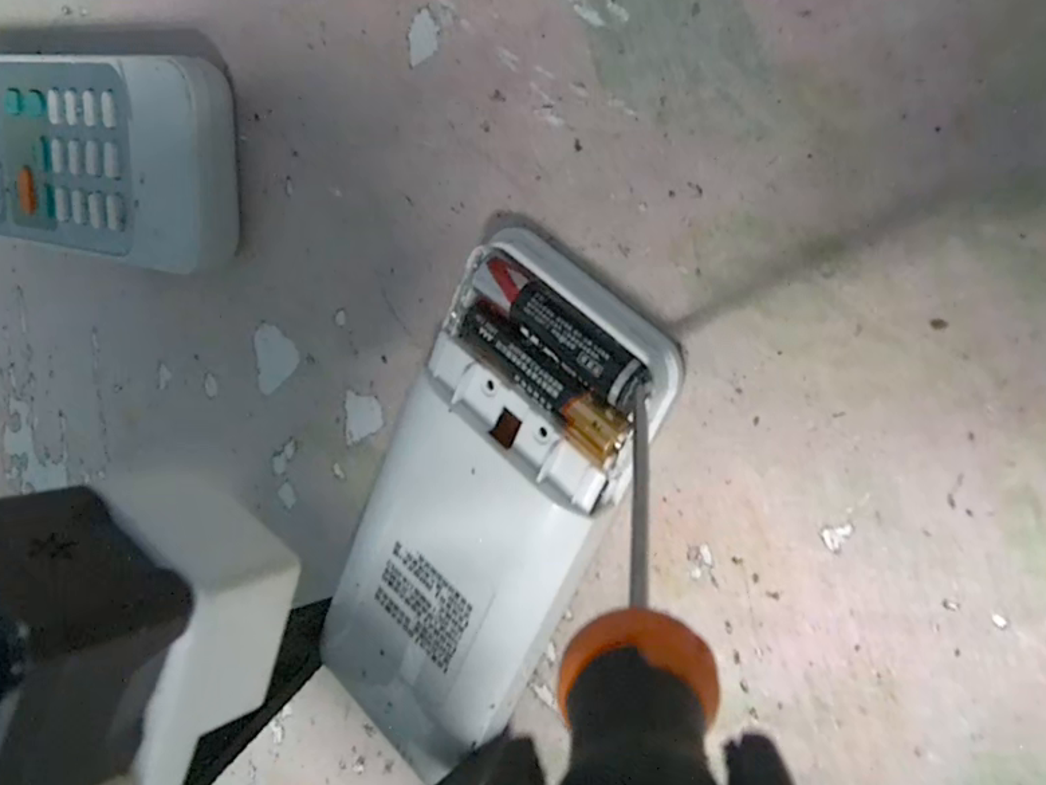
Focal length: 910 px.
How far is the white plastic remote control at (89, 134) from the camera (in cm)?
24.7
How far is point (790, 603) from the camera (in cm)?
18.4
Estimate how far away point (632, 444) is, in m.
0.18
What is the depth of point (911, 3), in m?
0.16
